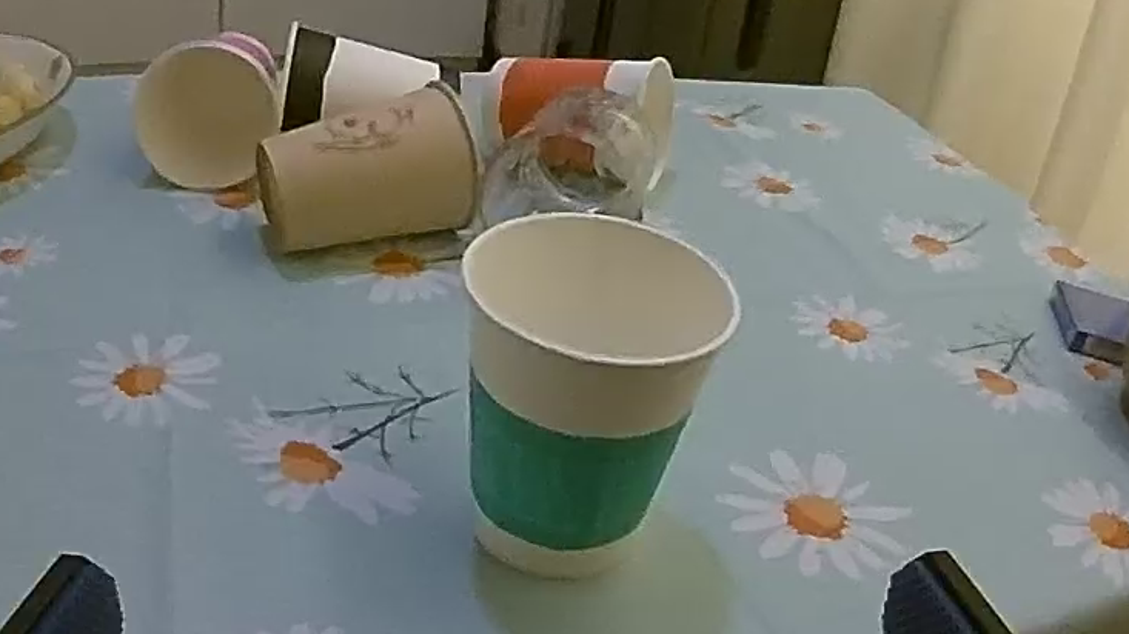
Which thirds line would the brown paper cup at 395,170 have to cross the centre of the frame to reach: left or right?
right
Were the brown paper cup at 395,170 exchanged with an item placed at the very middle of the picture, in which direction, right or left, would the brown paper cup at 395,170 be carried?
right
